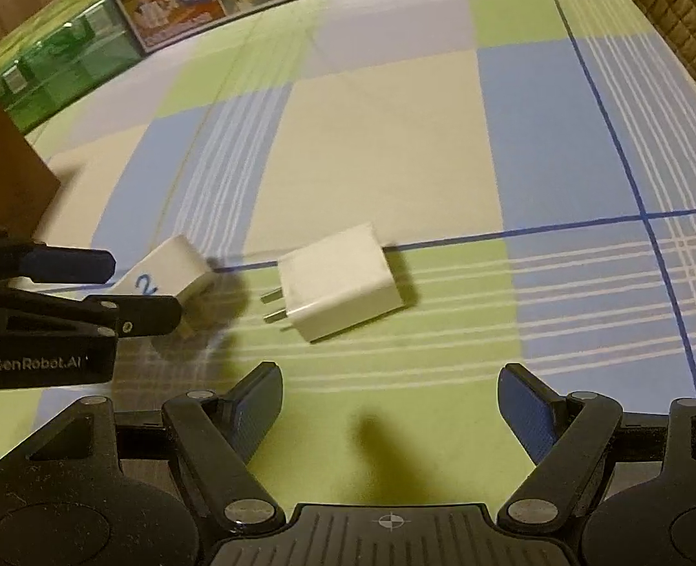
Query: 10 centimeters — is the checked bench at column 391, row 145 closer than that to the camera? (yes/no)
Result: no
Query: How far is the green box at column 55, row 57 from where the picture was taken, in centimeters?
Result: 44.7 centimeters
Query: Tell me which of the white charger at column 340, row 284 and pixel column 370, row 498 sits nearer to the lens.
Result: pixel column 370, row 498
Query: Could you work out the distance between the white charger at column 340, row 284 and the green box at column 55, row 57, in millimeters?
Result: 488 millimeters
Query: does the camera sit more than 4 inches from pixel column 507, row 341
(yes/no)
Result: yes
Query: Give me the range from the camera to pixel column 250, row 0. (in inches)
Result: 18.0 inches
